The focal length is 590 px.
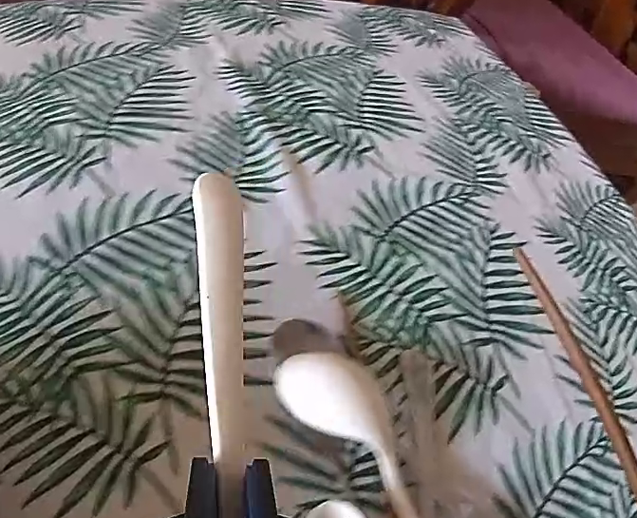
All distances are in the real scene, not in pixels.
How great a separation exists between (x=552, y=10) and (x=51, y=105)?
1261mm

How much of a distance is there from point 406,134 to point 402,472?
0.299 meters

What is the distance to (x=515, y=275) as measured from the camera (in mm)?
408

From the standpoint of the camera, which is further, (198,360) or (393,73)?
(393,73)

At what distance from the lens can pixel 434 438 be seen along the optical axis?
300mm

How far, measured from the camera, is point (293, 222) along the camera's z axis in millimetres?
378

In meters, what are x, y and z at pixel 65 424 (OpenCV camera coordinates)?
(-0.119, 0.077, 0.249)

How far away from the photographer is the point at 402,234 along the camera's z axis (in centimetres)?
40.2

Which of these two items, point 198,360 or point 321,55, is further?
point 321,55

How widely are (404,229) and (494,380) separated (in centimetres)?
12.3

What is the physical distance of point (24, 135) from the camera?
375 mm

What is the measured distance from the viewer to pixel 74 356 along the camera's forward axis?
0.901ft

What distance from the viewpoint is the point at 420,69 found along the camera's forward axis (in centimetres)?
58.5

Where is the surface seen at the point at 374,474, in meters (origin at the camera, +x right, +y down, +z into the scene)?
(0.030, 0.106, 0.276)

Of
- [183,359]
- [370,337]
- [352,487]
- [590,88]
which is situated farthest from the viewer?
[590,88]

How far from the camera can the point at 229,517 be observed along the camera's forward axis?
11.5cm

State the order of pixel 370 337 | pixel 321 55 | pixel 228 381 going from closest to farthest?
1. pixel 228 381
2. pixel 370 337
3. pixel 321 55

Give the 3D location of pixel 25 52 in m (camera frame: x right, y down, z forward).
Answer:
(-0.249, -0.190, 0.447)

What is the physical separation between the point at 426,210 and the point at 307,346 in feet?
0.575

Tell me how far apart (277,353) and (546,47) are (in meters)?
0.980

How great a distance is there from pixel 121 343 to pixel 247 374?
67 mm

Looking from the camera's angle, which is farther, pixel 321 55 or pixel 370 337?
pixel 321 55

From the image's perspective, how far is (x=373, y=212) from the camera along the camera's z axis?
0.408 m
